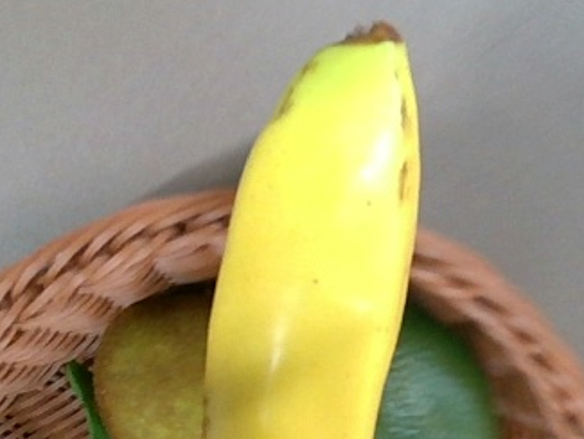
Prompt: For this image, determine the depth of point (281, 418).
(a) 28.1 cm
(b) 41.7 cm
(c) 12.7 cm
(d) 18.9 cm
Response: c

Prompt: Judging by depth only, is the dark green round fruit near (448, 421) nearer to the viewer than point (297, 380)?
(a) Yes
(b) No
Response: b

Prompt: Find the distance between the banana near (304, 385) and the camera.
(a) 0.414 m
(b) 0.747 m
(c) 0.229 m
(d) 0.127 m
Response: d

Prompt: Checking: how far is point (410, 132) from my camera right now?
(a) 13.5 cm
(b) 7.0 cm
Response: a

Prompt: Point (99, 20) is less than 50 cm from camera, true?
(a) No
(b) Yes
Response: b

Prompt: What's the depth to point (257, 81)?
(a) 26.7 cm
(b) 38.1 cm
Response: a

